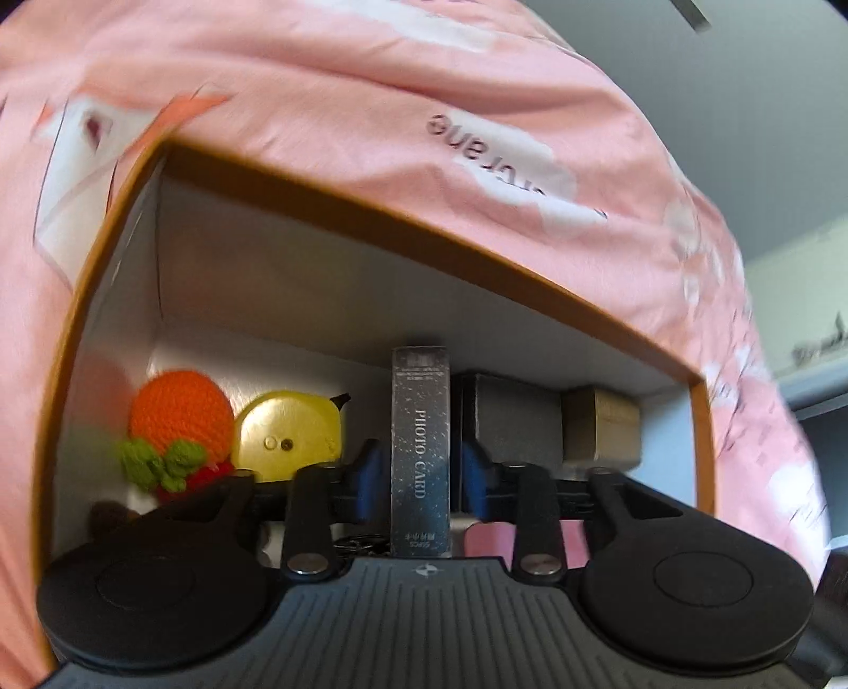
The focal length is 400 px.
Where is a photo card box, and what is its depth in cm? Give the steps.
Position in the image: (421, 451)
Opposite edges: (391, 451), (449, 451)
Size in pixels = 449 - 391 = 58 px
Physical size ≈ 2.0 cm
Depth = focal length · physical size / size in pixels = 400 · 2.0 / 58 = 13.8 cm
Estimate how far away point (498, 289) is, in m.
0.12
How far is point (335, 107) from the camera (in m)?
0.20
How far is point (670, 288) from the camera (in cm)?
35.1
